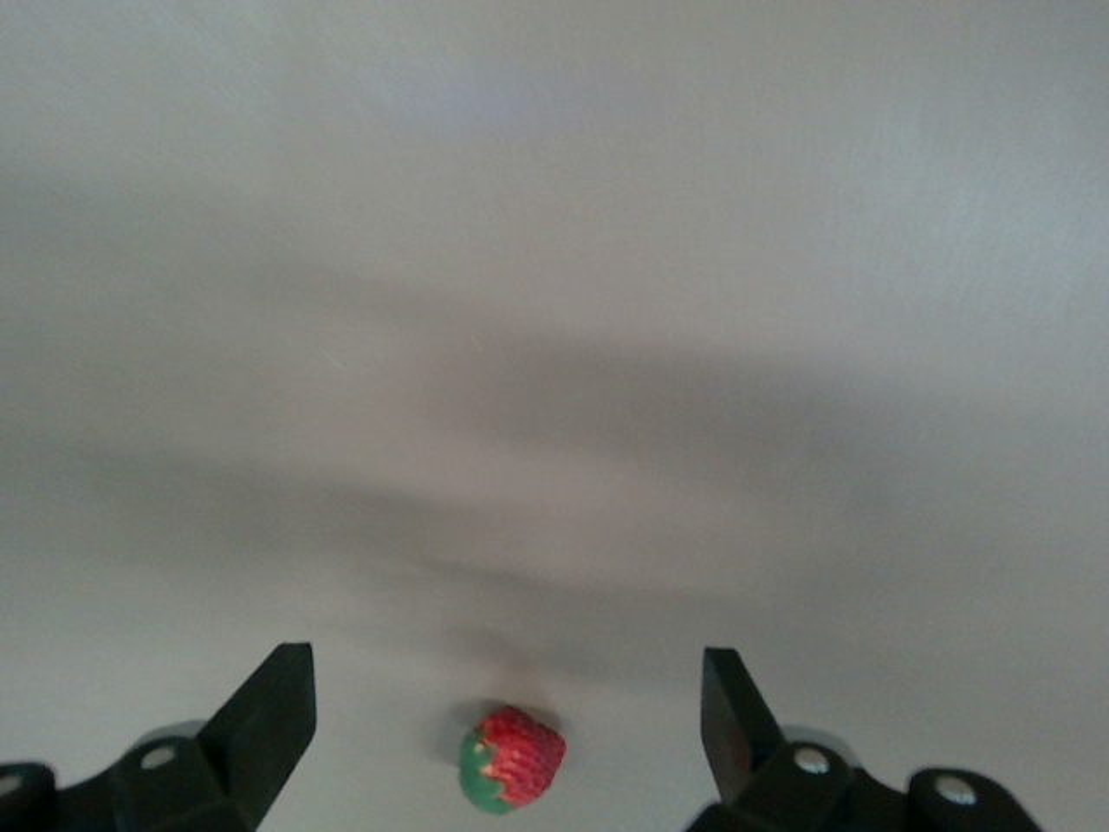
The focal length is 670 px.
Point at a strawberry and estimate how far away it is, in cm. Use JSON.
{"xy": [510, 761], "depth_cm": 21.6}
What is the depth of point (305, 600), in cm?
22.3
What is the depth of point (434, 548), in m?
0.22
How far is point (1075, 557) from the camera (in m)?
0.23
